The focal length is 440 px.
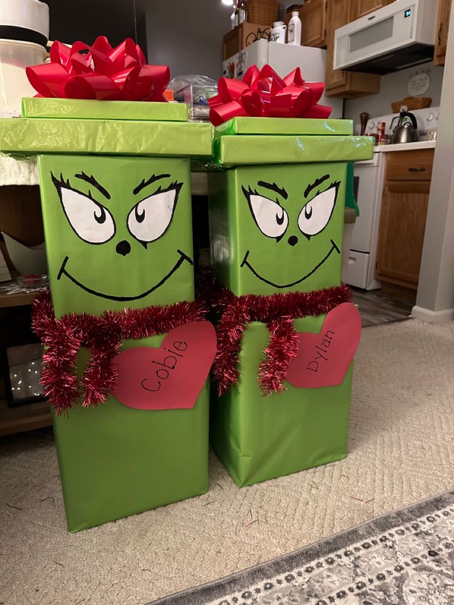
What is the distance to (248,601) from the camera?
2.61 feet

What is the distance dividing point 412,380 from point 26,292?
139 cm

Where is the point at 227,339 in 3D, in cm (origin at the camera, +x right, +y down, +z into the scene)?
(0, 8, 98)

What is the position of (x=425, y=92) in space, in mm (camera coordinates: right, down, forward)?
(1330, -1410, 2941)

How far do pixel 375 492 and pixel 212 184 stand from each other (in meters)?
0.85

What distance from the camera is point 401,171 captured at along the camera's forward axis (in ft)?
8.81

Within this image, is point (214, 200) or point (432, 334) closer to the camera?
point (214, 200)

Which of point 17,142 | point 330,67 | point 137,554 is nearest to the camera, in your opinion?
point 17,142

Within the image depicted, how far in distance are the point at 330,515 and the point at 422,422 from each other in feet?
1.86

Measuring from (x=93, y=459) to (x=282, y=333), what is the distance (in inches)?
19.2

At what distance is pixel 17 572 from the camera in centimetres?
87

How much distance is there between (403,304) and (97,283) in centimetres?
225

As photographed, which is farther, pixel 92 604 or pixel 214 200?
pixel 214 200

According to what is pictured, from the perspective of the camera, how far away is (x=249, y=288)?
0.98 metres

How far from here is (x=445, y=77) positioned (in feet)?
6.87

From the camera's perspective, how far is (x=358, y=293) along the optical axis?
2.97m

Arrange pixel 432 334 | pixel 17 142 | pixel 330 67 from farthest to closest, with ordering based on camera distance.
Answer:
pixel 330 67 > pixel 432 334 > pixel 17 142

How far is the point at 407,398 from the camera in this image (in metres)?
1.55

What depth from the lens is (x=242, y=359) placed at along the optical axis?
1.00 meters

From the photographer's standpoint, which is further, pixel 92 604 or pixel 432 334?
pixel 432 334

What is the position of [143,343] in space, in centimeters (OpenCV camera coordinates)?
(-17, 9, 91)

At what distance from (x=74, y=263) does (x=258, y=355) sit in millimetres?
448

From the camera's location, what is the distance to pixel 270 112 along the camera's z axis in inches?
36.9
